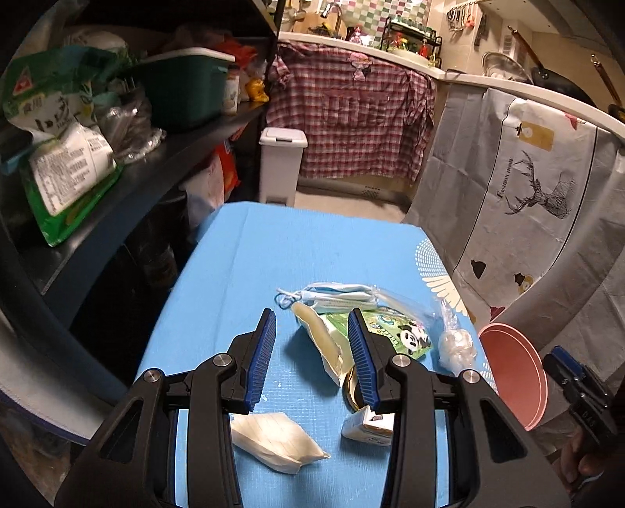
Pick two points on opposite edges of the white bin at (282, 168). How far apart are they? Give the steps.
True span ~ 16.3 cm
Opposite edges: (260, 163), (299, 168)
Span in pixels = sqrt((299 - 260)**2 + (168 - 163)**2) = 39 px
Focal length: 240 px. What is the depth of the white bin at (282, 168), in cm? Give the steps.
Depth = focal length * true span / span in pixels = 240 * 16.3 / 39 = 100.3 cm
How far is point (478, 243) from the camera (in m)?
0.63
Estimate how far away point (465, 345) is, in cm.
24.2
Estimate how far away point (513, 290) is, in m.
0.49
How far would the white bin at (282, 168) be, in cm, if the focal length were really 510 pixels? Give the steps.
Depth = focal length * true span / span in pixels = 510 * 16.3 / 39 = 213.2 cm
